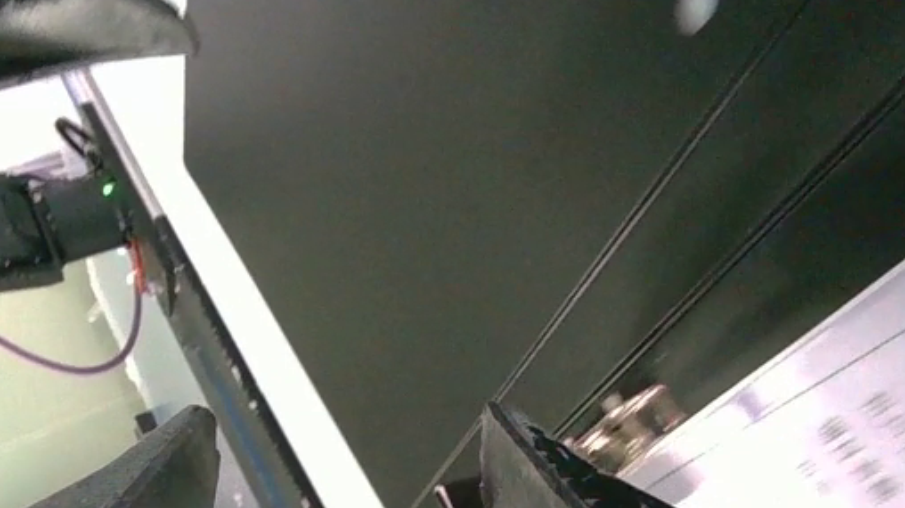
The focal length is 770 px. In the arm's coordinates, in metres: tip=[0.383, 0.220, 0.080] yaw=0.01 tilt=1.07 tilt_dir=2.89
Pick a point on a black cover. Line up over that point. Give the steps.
Black cover: at (553, 200)
Where the gripper would land: (600, 317)
Offset right in the picture ≈ -0.020 m
Offset up in the picture ≈ 0.021 m
Picture right, in the arm's axes = (cos(yaw), sin(yaw)) = (cos(0.01), sin(0.01)) = (1.000, 0.010)
Picture up, in the arm's axes = (-sin(yaw), cos(yaw)) = (-0.010, 1.000)
Move = offset right × picture right + offset up × picture up = -0.020 × (1.000, 0.010) + 0.021 × (-0.010, 1.000) = (-0.020, 0.021) m
New position = tip + move = (0.383, 0.220) + (-0.020, 0.021) = (0.363, 0.241) m
Length of the move = √((-0.020)² + 0.021²) = 0.029 m
Already lined up (within 0.02 m)? 0.029 ≥ 0.02, so no
